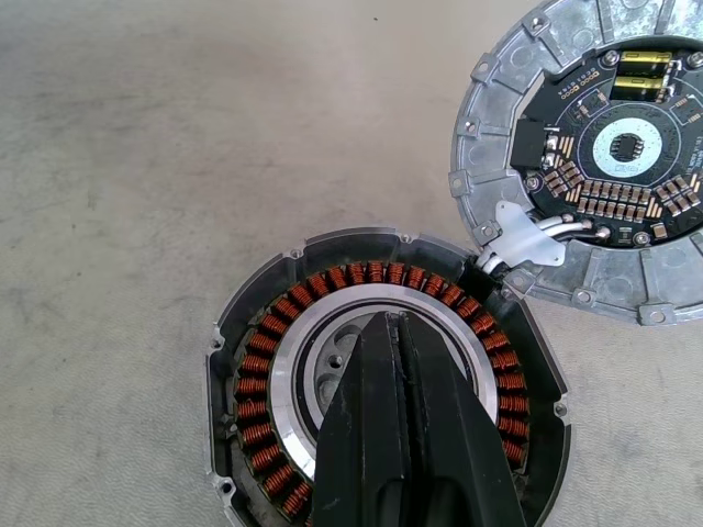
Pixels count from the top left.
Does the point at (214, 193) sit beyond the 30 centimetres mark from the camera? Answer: No
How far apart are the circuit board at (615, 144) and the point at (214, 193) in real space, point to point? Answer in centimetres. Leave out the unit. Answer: 12.7
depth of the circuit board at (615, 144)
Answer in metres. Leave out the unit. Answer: 0.105
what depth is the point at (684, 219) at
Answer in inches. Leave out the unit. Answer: 3.9
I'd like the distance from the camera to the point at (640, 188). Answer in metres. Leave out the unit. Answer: 0.103
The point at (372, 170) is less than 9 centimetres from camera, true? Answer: No
